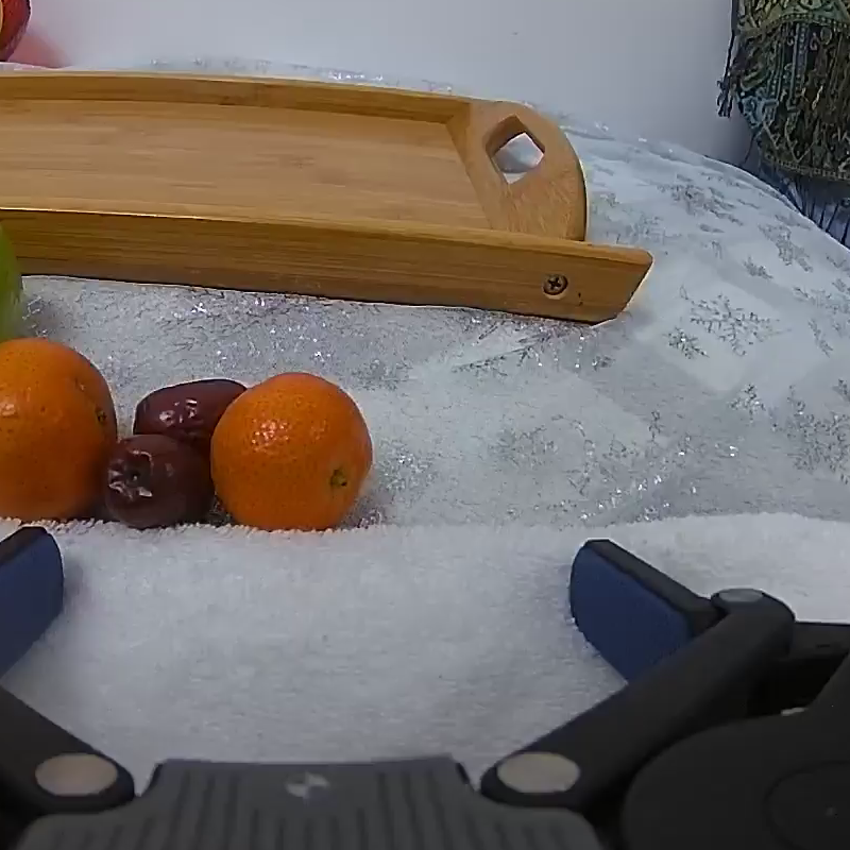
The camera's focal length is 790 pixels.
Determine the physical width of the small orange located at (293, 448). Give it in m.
The small orange located at (293, 448): about 0.034 m.
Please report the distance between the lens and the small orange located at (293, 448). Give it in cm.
It's roughly 16.0 cm from the lens.
